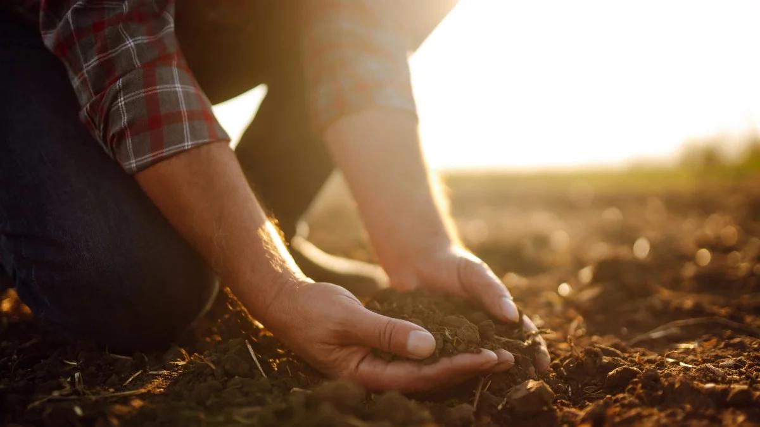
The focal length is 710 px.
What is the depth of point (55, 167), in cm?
62.0
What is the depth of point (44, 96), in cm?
64.9
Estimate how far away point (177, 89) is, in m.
0.582
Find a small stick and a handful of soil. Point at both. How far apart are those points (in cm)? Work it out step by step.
Small stick: pixel (87, 396), depth: about 51.2 cm
Handful of soil: pixel (455, 325), depth: about 56.1 cm
Offset across the image: about 27.1 cm
Depth offset = 56.1 - 51.2 = 4.9 cm
Distance = sqrt(offset across the image^2 + depth offset^2) = sqrt(27.1^2 + 4.9^2) = 27.5 cm
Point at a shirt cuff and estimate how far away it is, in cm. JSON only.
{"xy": [152, 116], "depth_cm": 56.9}
